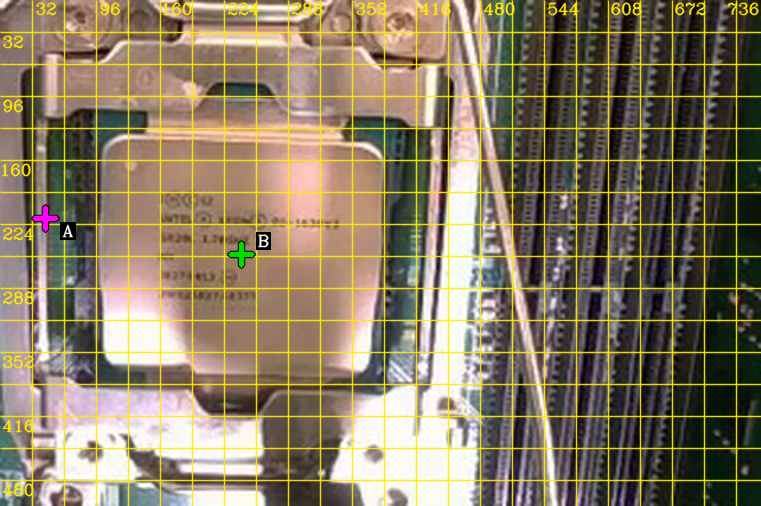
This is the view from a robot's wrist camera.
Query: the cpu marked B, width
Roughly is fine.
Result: The breadth of the cpu marked B is about 5 cm.
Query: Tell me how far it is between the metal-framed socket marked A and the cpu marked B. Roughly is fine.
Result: A straight line from the metal-framed socket marked A to the cpu marked B would be 3 cm long.
